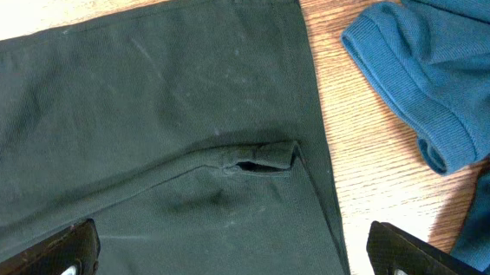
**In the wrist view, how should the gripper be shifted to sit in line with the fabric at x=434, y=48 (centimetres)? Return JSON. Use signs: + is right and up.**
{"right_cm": 12.3, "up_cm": 4.5}

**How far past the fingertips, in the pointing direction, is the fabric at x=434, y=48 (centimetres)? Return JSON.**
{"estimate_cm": 11.2}

